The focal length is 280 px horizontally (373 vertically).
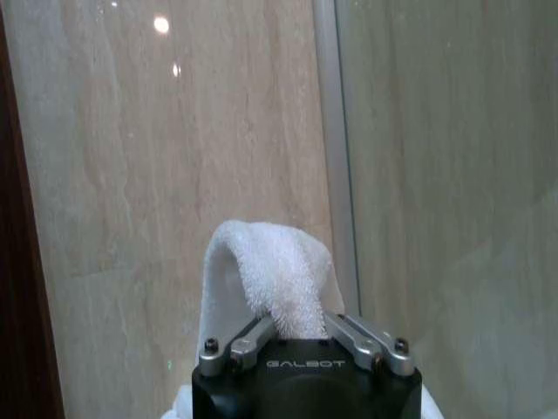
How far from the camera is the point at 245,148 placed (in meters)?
0.524

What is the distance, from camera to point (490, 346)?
0.665 m

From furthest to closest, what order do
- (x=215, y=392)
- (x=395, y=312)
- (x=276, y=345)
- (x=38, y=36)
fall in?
(x=395, y=312)
(x=38, y=36)
(x=276, y=345)
(x=215, y=392)

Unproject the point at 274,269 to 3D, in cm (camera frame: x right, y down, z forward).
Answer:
(-0.6, 2.6, 17.9)

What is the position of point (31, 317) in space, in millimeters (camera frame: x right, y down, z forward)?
(-390, 119, 436)

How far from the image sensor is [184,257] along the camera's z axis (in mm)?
507

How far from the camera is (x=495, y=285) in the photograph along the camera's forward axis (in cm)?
66.3

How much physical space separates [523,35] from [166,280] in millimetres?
879

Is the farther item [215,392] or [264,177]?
[264,177]

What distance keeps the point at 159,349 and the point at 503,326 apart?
2.501 ft

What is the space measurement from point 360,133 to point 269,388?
0.501m

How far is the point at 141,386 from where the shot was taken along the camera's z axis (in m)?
0.501

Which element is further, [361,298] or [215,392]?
[361,298]

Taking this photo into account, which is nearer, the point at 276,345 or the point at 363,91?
the point at 276,345

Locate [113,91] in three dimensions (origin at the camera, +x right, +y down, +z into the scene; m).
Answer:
(-0.282, -0.154, 0.469)

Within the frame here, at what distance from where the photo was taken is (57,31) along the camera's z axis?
0.447 metres

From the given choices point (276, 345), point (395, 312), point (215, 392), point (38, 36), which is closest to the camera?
point (215, 392)

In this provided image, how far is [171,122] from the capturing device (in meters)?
0.492

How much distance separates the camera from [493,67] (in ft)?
2.121

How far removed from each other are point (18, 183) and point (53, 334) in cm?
18.6

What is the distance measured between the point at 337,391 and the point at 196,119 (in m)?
0.461

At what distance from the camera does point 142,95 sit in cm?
48.0

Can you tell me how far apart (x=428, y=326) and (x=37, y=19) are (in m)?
0.834
